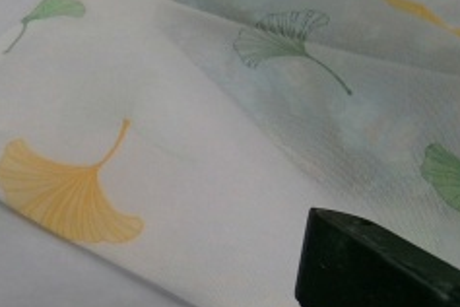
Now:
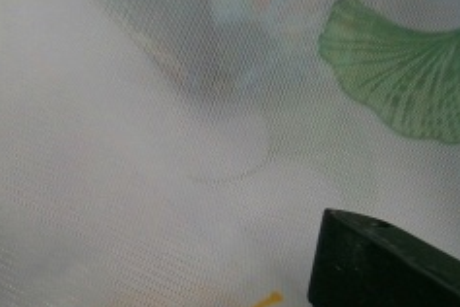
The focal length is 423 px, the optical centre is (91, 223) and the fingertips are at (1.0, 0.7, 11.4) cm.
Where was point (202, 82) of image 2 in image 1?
[342, 184]
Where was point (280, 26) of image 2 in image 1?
[388, 156]
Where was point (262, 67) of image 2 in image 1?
[382, 180]
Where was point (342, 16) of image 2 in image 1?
[433, 155]
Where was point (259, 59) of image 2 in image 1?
[379, 175]
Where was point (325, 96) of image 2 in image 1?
[431, 202]
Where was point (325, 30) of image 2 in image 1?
[423, 162]
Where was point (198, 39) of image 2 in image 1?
[333, 156]
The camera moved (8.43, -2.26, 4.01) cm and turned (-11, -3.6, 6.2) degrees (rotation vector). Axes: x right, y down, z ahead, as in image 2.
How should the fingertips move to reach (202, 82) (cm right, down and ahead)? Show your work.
Same point in image 1: (342, 184)
Lens distortion: small
Without the rotation = (342, 184) rotated by (11, 3.6, -6.2) degrees = (381, 65)
Shift in x = 381 − 202 = 179 px
Pixels from centre = 381 − 91 = 290 px
Depth = (focal length × move right − pixels from centre × move ahead) / shift = (423 × 8.43 − 290 × 4.01) / 179 = (3565.89 − 1162.9) / 179 = 2402.99 / 179 = 13.4 cm
Right of the camera = (x − centre x) × depth / focal length = (202 − 91) × 13.4 / 423 = 3.5 cm
Down from the camera = (y − centre y) × depth / focal length = (82 − 223) × 13.4 / 423 = -4.5 cm
Offset = (right, down, depth) − fingertips = (3.5, -4.5, 13.4) − (1.0, 0.7, 11.4) = (2.5, -5.2, 2.0) cm
Between the fingers? no
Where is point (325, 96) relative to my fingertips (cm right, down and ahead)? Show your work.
Same point in image 1: (431, 202)
Lens distortion: small
Without the rotation = (431, 202) rotated by (11, 3.6, -6.2) degrees = (482, 73)
Shift in x = 482 − 325 = 157 px
Pixels from centre = 482 − 91 = 391 px
Depth = (focal length × move right − pixels from centre × move ahead) / shift = (423 × 8.43 − 391 × 4.01) / 157 = (3565.89 − 1567.91) / 157 = 1997.98 / 157 = 12.7 cm
Right of the camera = (x − centre x) × depth / focal length = (325 − 91) × 12.7 / 423 = 7.0 cm
Down from the camera = (y − centre y) × depth / focal length = (96 − 223) × 12.7 / 423 = -3.8 cm
Offset = (right, down, depth) − fingertips = (7.0, -3.8, 12.7) − (1.0, 0.7, 11.4) = (6.0, -4.5, 1.3) cm
Between the fingers? no
